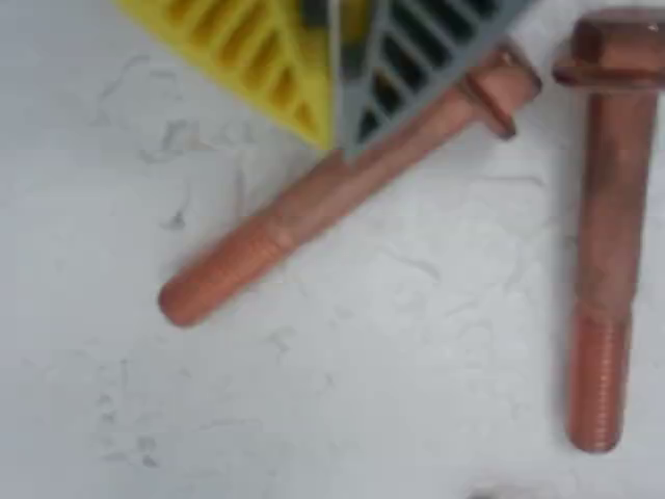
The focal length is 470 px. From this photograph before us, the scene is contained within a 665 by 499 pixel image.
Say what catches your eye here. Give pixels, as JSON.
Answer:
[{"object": "copper bolt", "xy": [313, 208]}]

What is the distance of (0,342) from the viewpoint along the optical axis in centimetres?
15.0

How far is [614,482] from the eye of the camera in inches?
6.07

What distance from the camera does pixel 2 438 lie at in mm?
159
